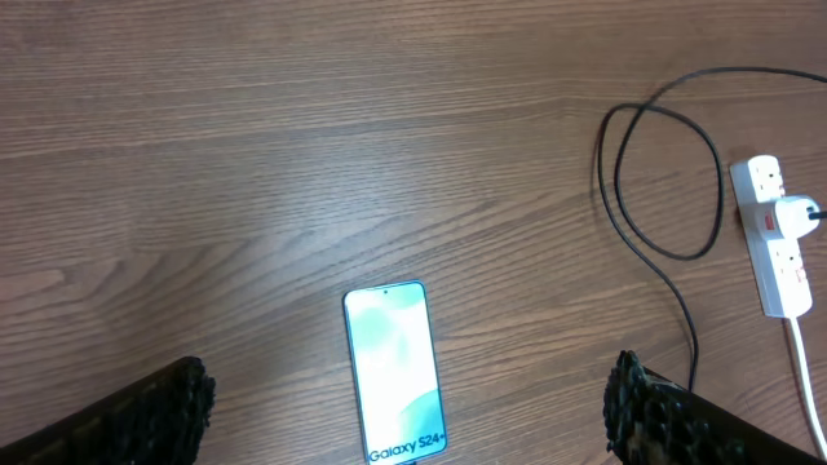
From this vantage point, how far off is the phone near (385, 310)?
37.8 centimetres
Which way to the phone from the tool tip, left or right?
Left
